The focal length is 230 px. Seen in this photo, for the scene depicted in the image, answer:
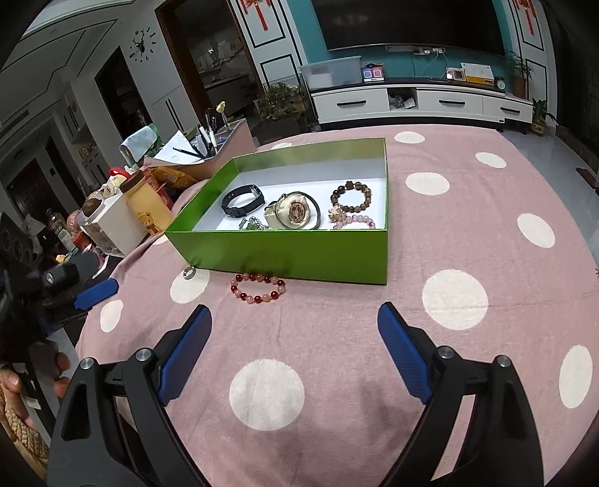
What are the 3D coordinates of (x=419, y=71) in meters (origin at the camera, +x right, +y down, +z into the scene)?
(1.069, -1.485, 1.360)

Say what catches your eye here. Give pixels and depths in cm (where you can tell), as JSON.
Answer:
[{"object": "pink bead bracelet", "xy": [356, 223]}, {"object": "cream watch", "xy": [294, 214], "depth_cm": 29.9}, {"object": "small silvery ring", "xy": [190, 272]}, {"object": "black band", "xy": [242, 200]}, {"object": "red bead bracelet", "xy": [258, 287]}, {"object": "green box", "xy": [285, 255], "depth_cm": 22.7}]

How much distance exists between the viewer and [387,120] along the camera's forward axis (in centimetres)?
157.5

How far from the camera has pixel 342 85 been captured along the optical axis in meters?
1.464

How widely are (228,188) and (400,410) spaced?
0.408 meters

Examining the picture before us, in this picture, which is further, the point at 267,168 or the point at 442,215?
the point at 267,168

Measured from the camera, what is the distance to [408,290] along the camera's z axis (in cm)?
20.5

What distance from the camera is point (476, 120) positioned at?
1.259 metres

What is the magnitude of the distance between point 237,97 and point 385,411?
3936 millimetres

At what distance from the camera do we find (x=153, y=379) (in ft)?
0.194

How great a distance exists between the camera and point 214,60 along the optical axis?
2929mm

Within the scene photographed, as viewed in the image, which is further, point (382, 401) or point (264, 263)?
point (264, 263)

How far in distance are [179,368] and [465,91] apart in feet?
6.894

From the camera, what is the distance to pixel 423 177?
0.324m

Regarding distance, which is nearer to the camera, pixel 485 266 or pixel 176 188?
pixel 485 266

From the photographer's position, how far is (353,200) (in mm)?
326

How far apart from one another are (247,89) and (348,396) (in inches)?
164.80

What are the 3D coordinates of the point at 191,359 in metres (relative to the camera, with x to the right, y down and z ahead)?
(-0.046, 0.051, 0.085)
